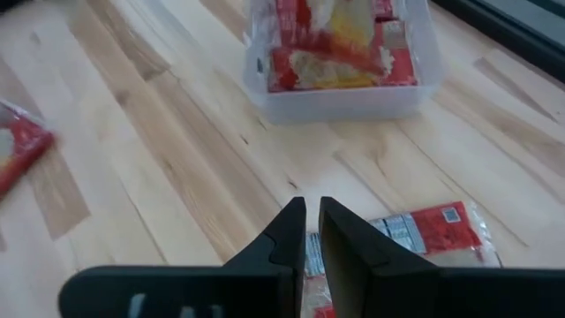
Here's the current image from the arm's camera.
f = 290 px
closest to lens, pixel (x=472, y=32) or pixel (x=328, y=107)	pixel (x=328, y=107)
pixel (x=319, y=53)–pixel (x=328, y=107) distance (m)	0.055
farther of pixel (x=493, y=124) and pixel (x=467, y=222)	pixel (x=493, y=124)
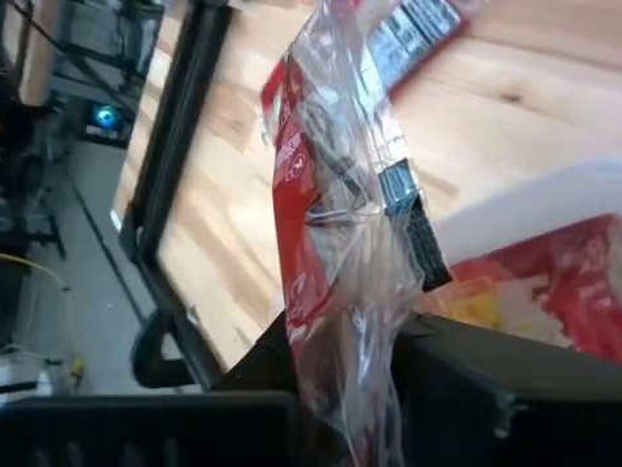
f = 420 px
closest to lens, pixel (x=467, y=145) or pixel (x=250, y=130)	pixel (x=467, y=145)
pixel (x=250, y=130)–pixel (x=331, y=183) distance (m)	0.339
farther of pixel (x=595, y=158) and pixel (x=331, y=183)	pixel (x=595, y=158)
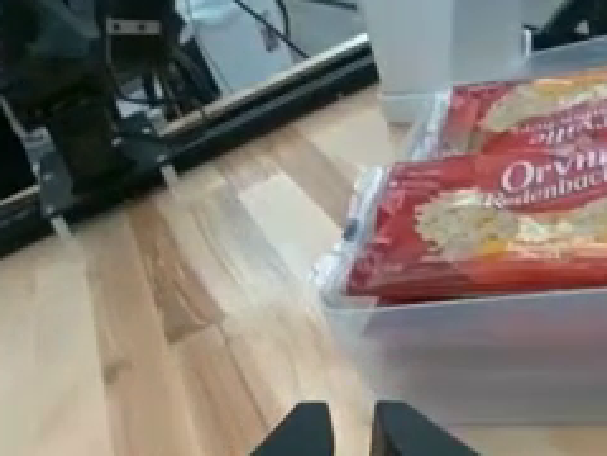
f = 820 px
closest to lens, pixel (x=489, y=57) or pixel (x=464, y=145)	pixel (x=464, y=145)
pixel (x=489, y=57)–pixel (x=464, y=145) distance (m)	0.223
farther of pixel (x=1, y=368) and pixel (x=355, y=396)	pixel (x=1, y=368)
